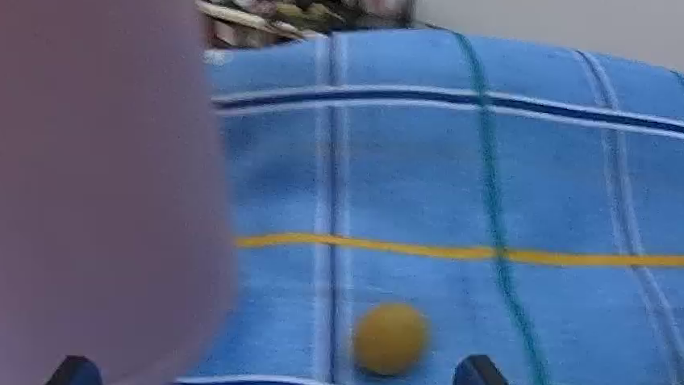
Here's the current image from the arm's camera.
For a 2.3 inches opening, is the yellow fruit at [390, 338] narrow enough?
Yes.
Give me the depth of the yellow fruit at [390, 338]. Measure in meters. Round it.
About 0.16 meters.
